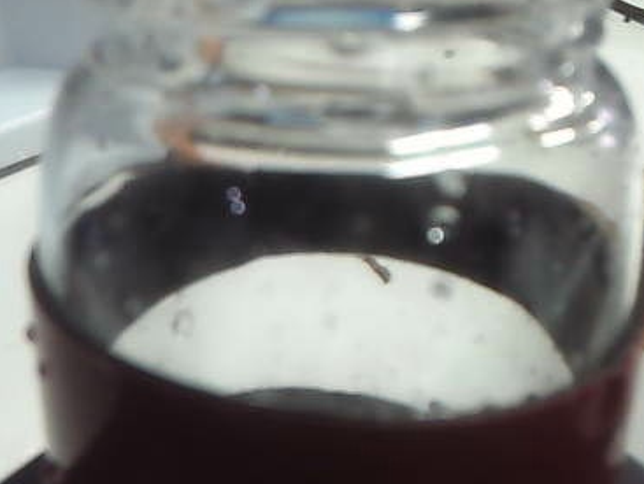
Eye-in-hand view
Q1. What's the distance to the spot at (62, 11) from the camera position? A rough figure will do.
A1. 0.33m

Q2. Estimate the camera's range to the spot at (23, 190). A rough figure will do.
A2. 0.30m

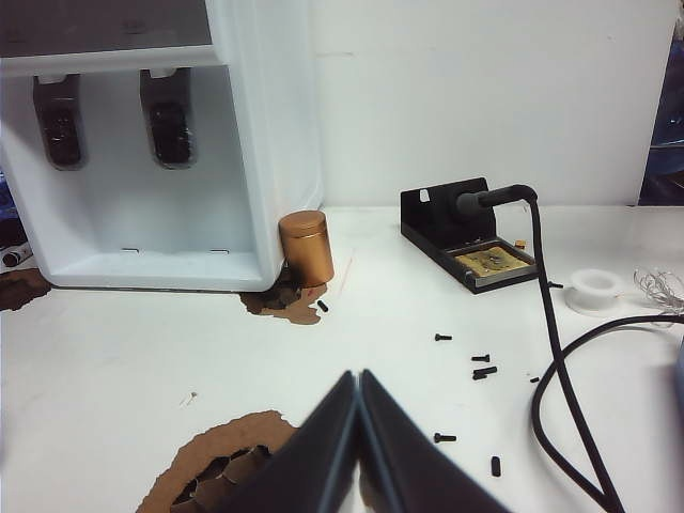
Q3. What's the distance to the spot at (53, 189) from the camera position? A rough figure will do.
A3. 0.50m

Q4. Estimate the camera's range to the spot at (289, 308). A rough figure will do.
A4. 0.47m

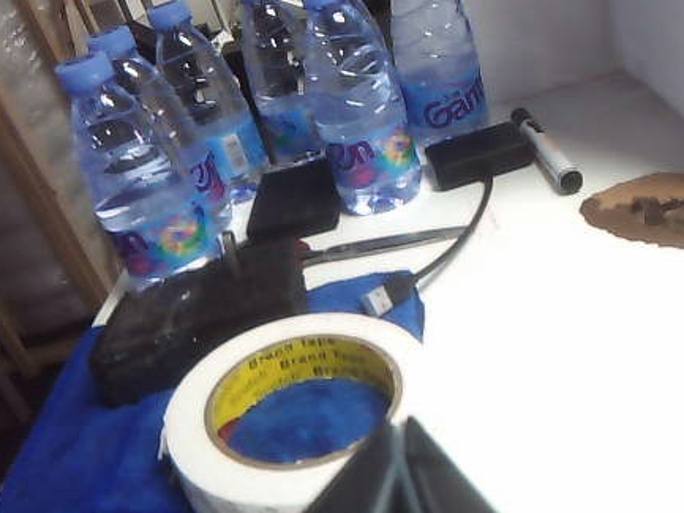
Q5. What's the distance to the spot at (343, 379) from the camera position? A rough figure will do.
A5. 0.35m

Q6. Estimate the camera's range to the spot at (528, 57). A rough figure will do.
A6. 0.65m

